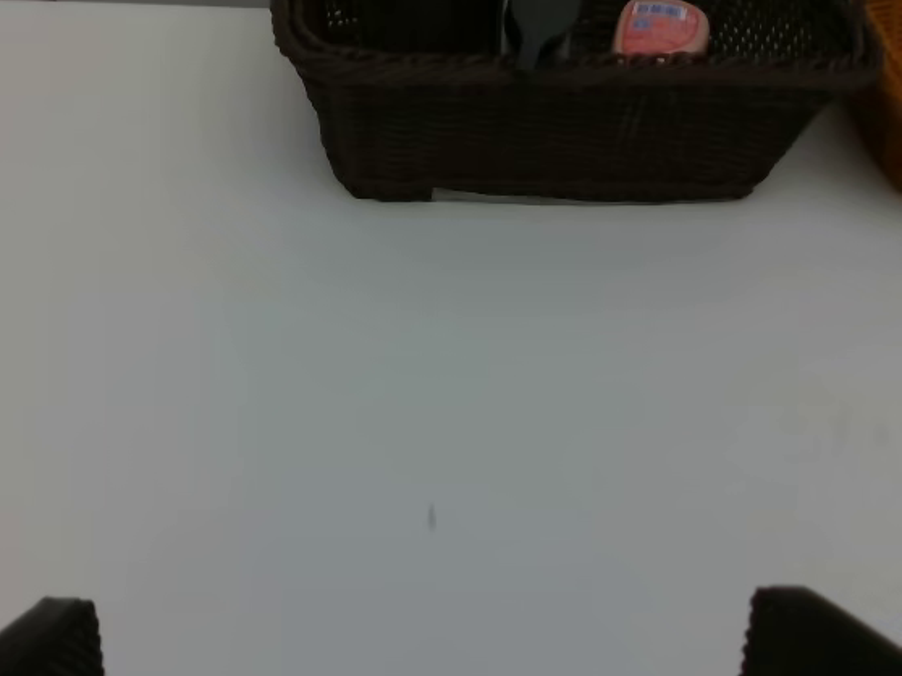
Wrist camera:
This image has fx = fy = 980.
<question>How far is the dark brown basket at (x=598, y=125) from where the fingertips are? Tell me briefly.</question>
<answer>Something like 38.6cm.</answer>
